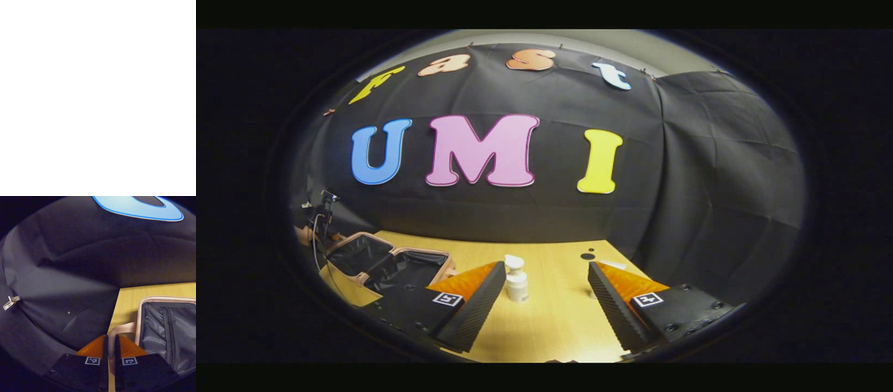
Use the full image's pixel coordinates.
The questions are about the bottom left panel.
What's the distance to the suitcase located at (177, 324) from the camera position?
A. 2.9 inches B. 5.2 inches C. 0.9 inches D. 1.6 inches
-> B. 5.2 inches
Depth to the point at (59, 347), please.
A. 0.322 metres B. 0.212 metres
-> A. 0.322 metres
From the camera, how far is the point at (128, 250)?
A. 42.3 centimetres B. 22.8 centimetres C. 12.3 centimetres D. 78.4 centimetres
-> B. 22.8 centimetres
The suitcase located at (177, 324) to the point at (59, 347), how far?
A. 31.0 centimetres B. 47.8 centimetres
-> B. 47.8 centimetres
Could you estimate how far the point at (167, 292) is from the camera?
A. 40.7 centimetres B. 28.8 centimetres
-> B. 28.8 centimetres
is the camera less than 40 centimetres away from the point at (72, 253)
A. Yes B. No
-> A. Yes
